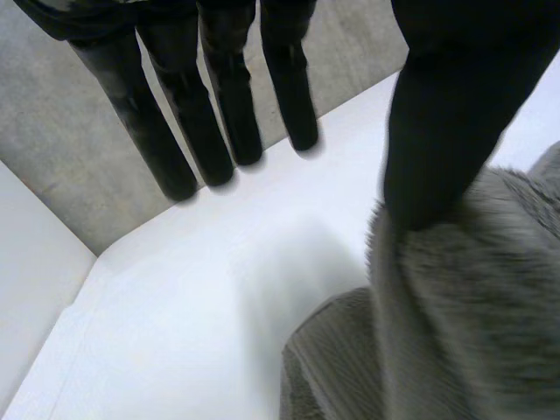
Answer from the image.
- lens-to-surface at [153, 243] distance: 0.515 m.
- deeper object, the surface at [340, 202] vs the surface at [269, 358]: The surface at [340, 202].
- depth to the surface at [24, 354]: 0.391 m.
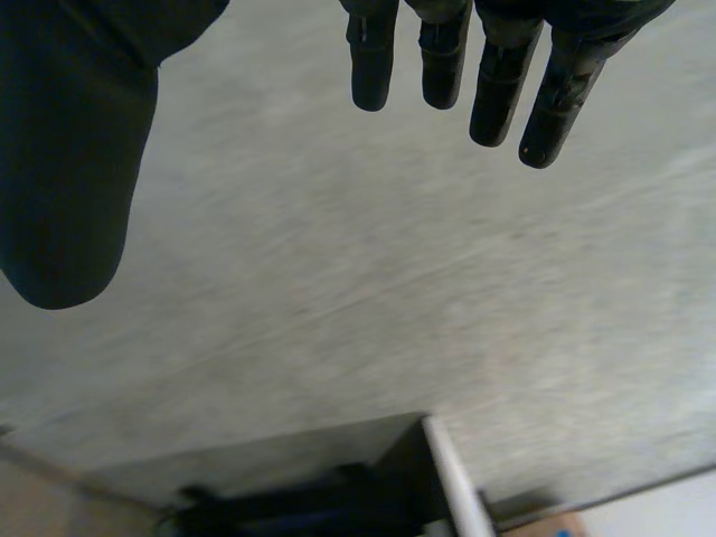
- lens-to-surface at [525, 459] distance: 1.347 m.
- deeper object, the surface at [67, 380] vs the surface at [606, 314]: The surface at [606, 314].
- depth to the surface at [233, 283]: 0.706 m.
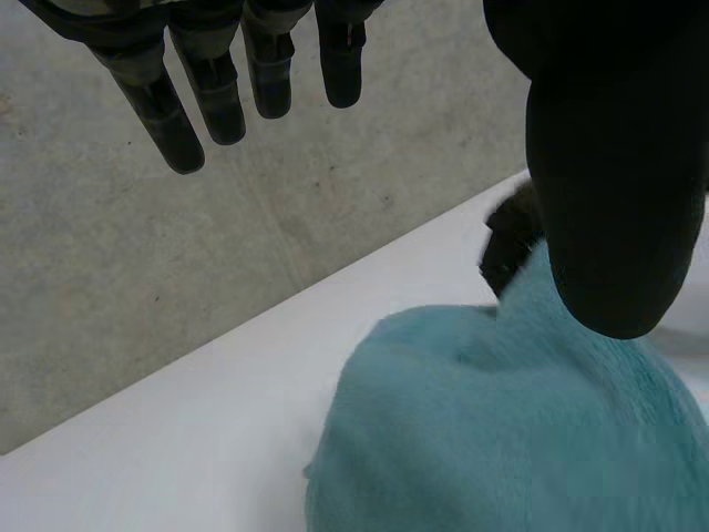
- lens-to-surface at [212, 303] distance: 0.693 m.
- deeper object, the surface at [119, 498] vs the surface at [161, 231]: The surface at [161, 231].
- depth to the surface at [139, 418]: 0.537 m.
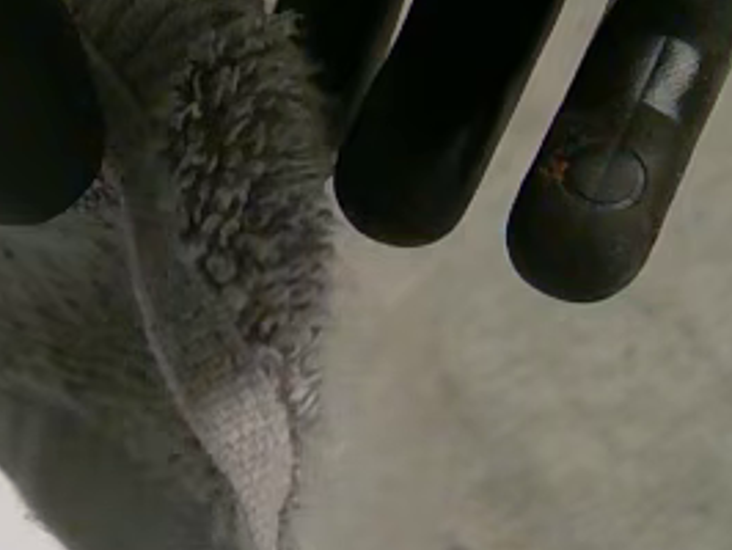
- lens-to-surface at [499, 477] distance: 0.682 m.
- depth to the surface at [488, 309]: 0.676 m.
